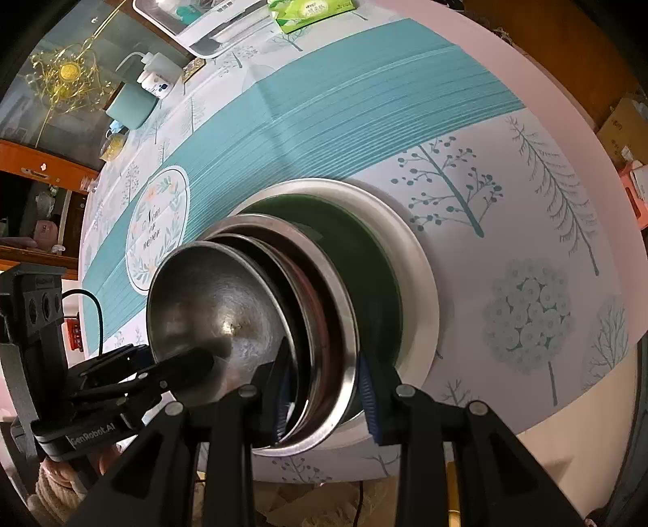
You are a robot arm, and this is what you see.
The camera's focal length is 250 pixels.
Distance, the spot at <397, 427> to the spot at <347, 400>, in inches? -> 1.8 in
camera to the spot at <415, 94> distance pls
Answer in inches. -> 7.1 in
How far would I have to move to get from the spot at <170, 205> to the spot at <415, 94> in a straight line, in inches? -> 13.3 in
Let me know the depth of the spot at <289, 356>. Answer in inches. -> 3.9 in
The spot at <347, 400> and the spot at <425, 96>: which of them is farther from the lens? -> the spot at <425, 96>
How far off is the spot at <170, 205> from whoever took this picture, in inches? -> 11.5 in
